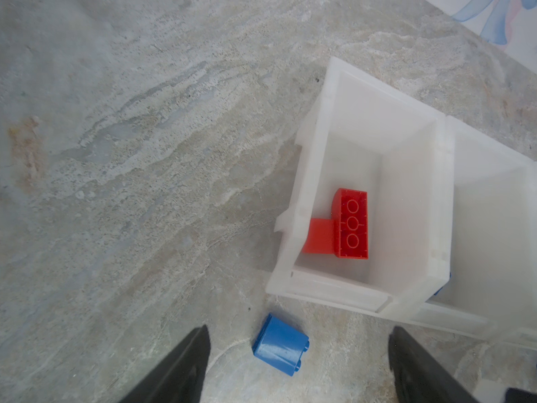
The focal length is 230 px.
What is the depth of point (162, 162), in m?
0.203
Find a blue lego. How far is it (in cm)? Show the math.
Position in the image: (280, 346)
Edge pixels: (259, 333), (301, 356)
Apparent span = sqrt((301 - 259)**2 + (356 - 333)**2) = 48 px
Actual span ~ 4.0 cm
Distance = focal length * actual span / apparent span = 230 * 4.0 / 48 = 19.2 cm
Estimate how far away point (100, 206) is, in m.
0.183
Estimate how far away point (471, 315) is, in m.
0.220
